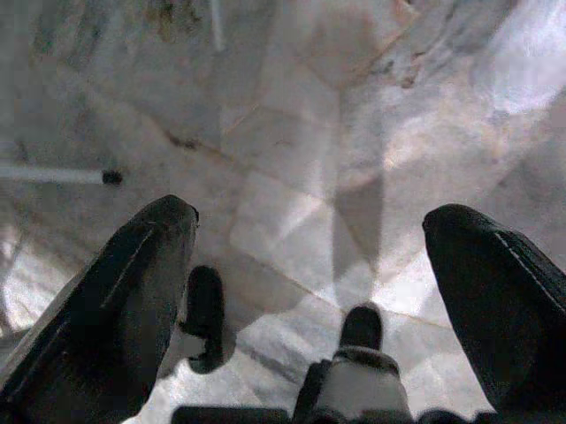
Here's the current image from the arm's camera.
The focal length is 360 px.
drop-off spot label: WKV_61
What's the straight distance from the pale veined marble floor at (x=292, y=132) over to the point at (x=81, y=233)? A rough figure will do. -> 512 millimeters
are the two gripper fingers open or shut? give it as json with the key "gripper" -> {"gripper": "open"}
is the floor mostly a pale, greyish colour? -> yes, mostly pale grey
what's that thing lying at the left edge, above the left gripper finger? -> it's a thin white rod with a black tip.
How far does the point at (x=387, y=263) lie from the point of view of this shot? A rough figure will do. -> 624 millimeters
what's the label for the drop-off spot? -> WKV_61
